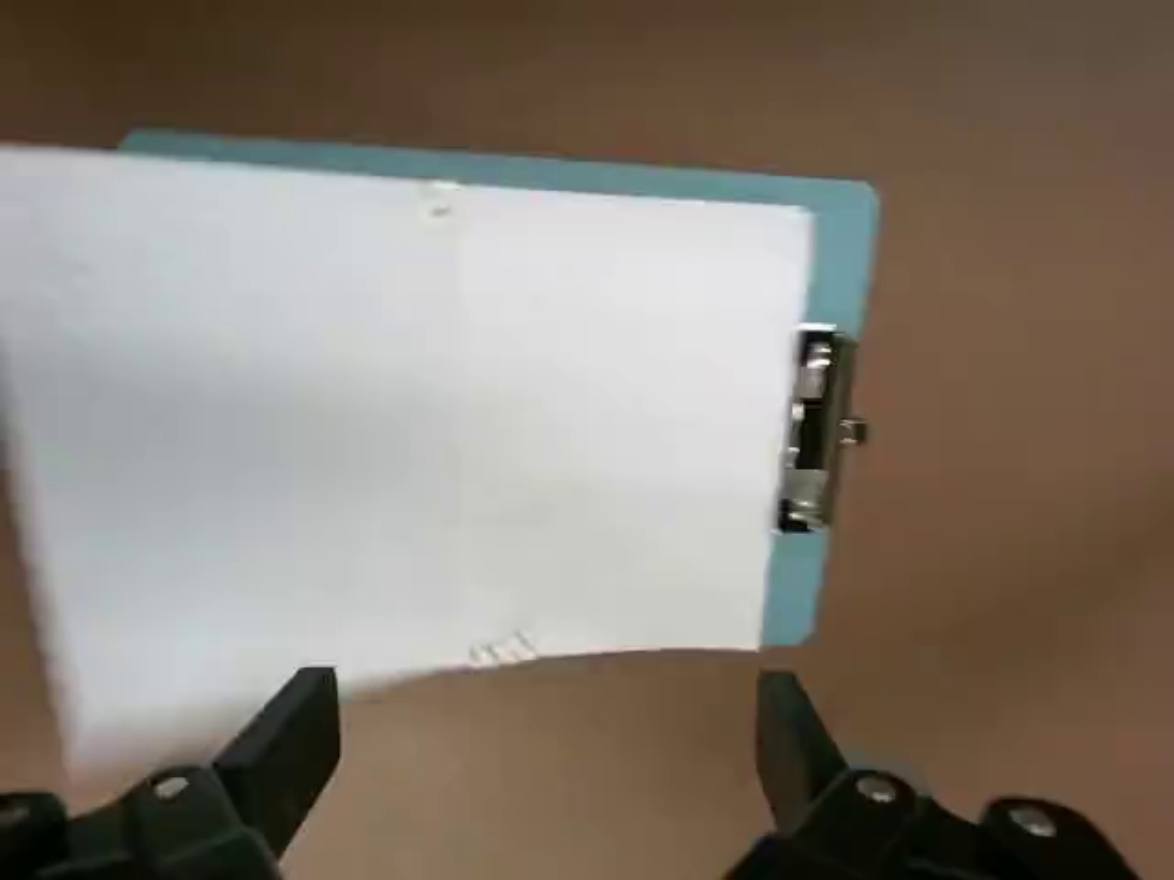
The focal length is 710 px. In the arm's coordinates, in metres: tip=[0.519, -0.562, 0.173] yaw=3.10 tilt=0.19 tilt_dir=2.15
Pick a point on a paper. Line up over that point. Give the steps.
Paper: pixel (406, 422)
Where the gripper would land: (536, 460)
Error right in the image ≈ -0.056 m
Error up in the image ≈ 0.019 m
Image right, in the arm's axes = (cos(yaw), sin(yaw)) = (cos(3.10), sin(3.10)) = (-0.999, 0.042)
Image up, in the arm's axes = (-sin(yaw), cos(yaw)) = (-0.042, -0.999)
Move = error right * image right + error up * image up = -0.056 * (-0.999, 0.042) + 0.019 * (-0.042, -0.999) = (0.055, -0.021) m
Target = tip + move = (0.519, -0.562) + (0.055, -0.021) = (0.574, -0.583) m
Distance to move = sqrt(0.055^2 + (-0.021)^2) = 0.059 m
Lined up before the move (within 0.02 m)? 0.059 >= 0.02, so no
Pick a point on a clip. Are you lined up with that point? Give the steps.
Clip: pixel (811, 431)
Where the gripper would land: (536, 460)
Error right in the image ≈ 0.125 m
Error up in the image ≈ 0.010 m
Image right, in the arm's axes = (cos(yaw), sin(yaw)) = (cos(3.10), sin(3.10)) = (-0.999, 0.042)
Image up, in the arm's axes = (-sin(yaw), cos(yaw)) = (-0.042, -0.999)
Move = error right * image right + error up * image up = 0.125 * (-0.999, 0.042) + 0.010 * (-0.042, -0.999) = (-0.125, -0.005) m
Target = tip + move = (0.519, -0.562) + (-0.125, -0.005) = (0.394, -0.567) m
Distance to move = sqrt((-0.125)^2 + (-0.005)^2) = 0.125 m
Lined up (within 0.02 m)? 0.125 >= 0.02, so no
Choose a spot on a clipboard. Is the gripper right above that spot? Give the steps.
Clipboard: pixel (835, 257)
Where the gripper would land: (536, 460)
Error right in the image ≈ 0.132 m
Error up in the image ≈ 0.087 m
Image right, in the arm's axes = (cos(yaw), sin(yaw)) = (cos(3.10), sin(3.10)) = (-0.999, 0.042)
Image up, in the arm's axes = (-sin(yaw), cos(yaw)) = (-0.042, -0.999)
Move = error right * image right + error up * image up = 0.132 * (-0.999, 0.042) + 0.087 * (-0.042, -0.999) = (-0.136, -0.081) m
Target = tip + move = (0.519, -0.562) + (-0.136, -0.081) = (0.383, -0.643) m
Distance to move = sqrt((-0.136)^2 + (-0.081)^2) = 0.158 m
Lined up (within 0.02 m)? 0.158 >= 0.02, so no
